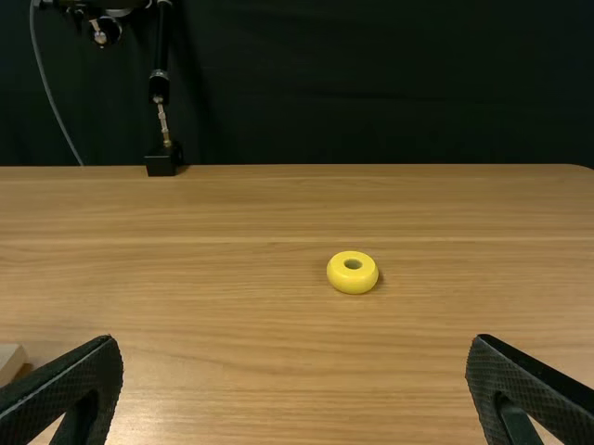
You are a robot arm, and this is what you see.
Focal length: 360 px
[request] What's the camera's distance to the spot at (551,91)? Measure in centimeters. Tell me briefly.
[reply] It's 61.7 cm away.
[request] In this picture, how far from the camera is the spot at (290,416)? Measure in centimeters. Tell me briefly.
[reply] About 23.9 cm from the camera.
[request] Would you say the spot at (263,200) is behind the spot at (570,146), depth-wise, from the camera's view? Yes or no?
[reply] no
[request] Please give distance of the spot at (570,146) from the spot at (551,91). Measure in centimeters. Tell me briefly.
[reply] Straight line: 11.7 cm.
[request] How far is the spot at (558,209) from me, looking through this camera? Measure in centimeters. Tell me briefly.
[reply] Roughly 47.1 cm.
